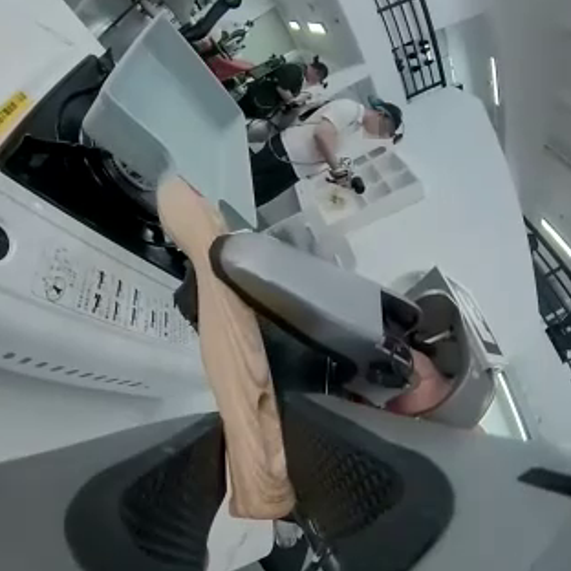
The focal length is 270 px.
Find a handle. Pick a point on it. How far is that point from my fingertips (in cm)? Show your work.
Where the fingertips would meet: at (276, 388), depth ≈ 11.0 cm
Handle: at (233, 355), depth ≈ 10.4 cm
Forward = object depth - fingertip depth = 10.4 - 11.0 = -0.6 cm
Right of the fingertips ≈ -1.7 cm
Down from the fingertips ≈ -1.7 cm
Total distance = √(forward² + right² + down²) = √((-0.6)² + (-1.7)² + (-1.7)²) = 2.5 cm
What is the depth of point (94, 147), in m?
0.20
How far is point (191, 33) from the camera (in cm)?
213.0
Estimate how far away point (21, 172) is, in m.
0.14
